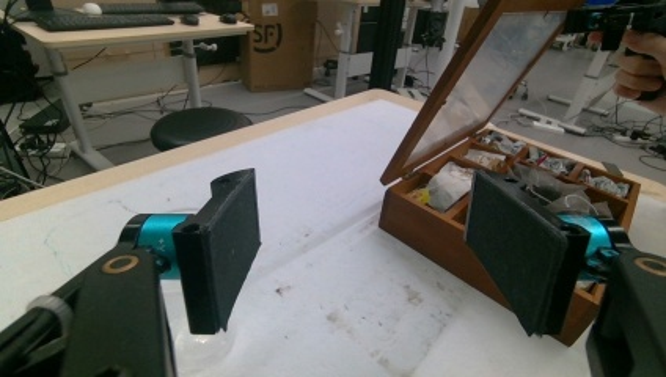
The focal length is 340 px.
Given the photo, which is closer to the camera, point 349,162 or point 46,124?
point 349,162

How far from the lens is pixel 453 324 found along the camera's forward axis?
0.916 ft

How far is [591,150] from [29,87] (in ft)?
11.966

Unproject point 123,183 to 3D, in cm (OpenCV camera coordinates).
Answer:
(-24.9, -0.6, 40.2)

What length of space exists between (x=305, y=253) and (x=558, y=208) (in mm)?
261

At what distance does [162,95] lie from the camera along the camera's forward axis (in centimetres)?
246.1

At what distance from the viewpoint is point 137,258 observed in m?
0.069

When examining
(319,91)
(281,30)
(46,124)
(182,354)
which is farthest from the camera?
(319,91)

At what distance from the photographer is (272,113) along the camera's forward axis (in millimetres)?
2275

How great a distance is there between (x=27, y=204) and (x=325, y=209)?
0.315m

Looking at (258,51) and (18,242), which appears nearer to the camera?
(18,242)

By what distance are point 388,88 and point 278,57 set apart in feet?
4.083

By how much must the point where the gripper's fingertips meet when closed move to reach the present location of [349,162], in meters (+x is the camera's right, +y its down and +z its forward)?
(0.013, -0.039, 0.378)

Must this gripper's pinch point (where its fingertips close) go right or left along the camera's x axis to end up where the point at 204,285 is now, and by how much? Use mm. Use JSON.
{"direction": "left", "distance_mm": 38}

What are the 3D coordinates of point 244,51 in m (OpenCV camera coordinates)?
(-0.652, -1.007, 2.490)

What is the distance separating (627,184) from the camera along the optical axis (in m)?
0.411

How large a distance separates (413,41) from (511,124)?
1107 mm

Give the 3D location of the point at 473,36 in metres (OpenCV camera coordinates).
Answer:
(0.108, -0.117, 0.262)

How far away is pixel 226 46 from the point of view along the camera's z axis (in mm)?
2507

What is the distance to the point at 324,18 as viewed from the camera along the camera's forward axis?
8.488ft

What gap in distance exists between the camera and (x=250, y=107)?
7.634 feet

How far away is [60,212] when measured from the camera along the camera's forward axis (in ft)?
1.147

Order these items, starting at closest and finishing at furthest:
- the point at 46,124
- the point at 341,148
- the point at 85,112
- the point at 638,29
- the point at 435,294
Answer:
the point at 435,294, the point at 638,29, the point at 341,148, the point at 46,124, the point at 85,112

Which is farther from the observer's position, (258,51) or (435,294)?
(258,51)

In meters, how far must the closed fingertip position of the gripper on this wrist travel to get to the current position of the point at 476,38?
0.215

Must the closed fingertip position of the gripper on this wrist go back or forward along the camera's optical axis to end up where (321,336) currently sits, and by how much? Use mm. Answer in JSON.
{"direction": "forward", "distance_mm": 148}

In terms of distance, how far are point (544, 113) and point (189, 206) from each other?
3.100 meters
